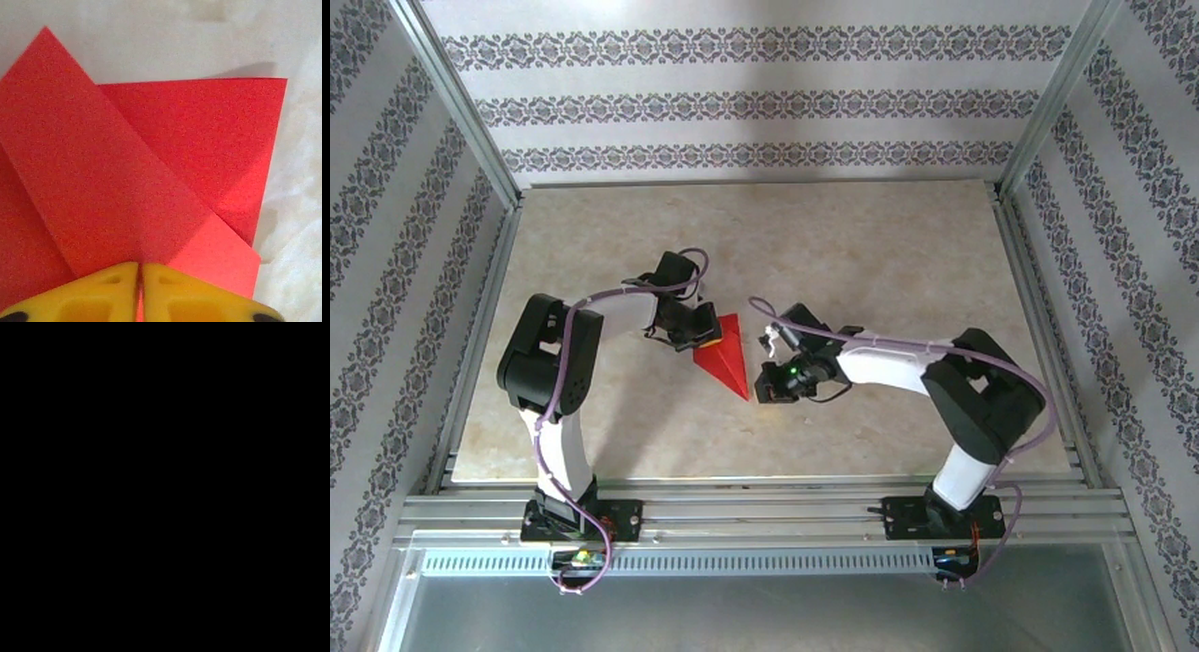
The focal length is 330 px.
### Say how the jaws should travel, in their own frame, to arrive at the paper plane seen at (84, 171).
1.2cm to the left, 3.7cm up, 0.4cm back

